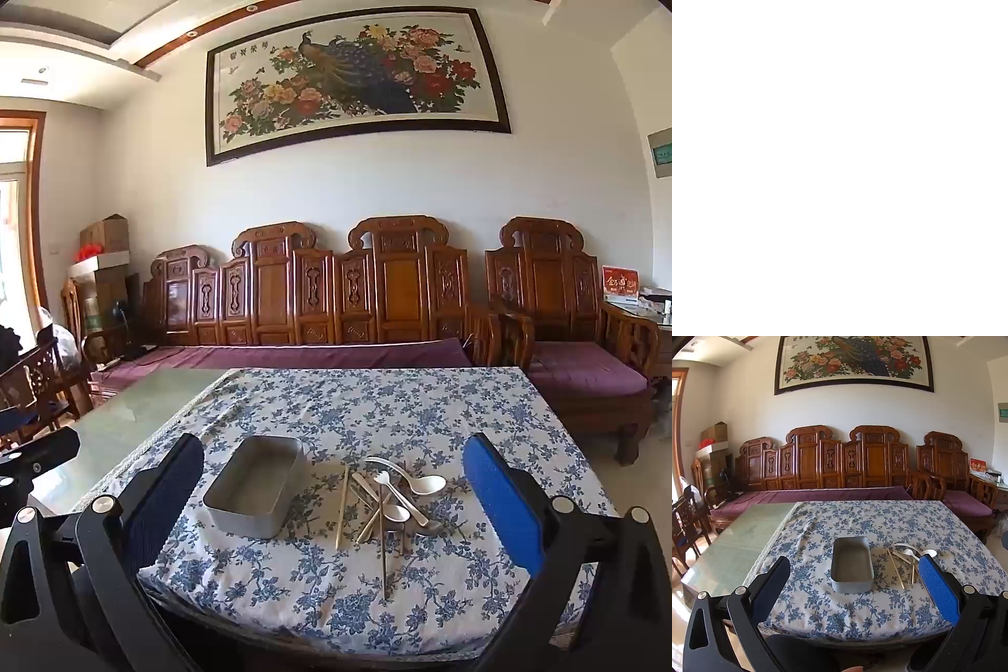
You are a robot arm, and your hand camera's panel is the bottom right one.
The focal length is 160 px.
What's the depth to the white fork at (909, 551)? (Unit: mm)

517

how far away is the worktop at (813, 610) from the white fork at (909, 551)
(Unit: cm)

38

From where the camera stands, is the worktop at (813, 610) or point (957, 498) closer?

worktop at (813, 610)

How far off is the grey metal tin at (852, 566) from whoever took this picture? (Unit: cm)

51

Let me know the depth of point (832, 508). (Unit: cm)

93

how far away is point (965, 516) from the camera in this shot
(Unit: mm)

991

